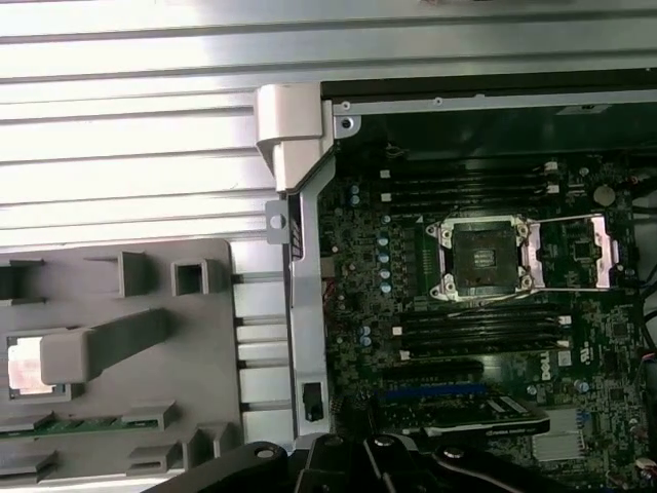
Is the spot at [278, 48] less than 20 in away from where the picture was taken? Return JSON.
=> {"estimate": true}
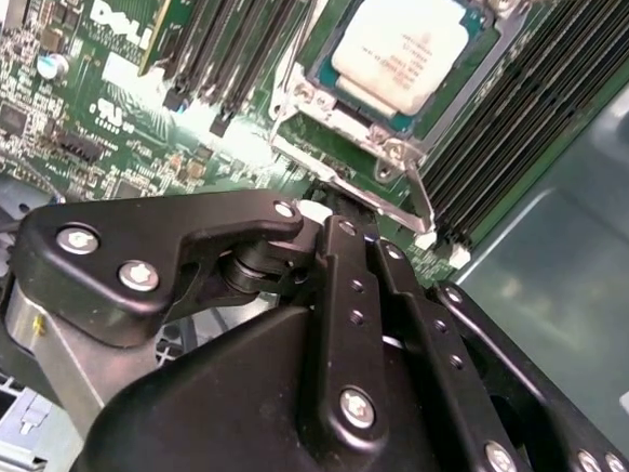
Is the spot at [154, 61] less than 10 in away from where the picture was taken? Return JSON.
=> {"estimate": true}
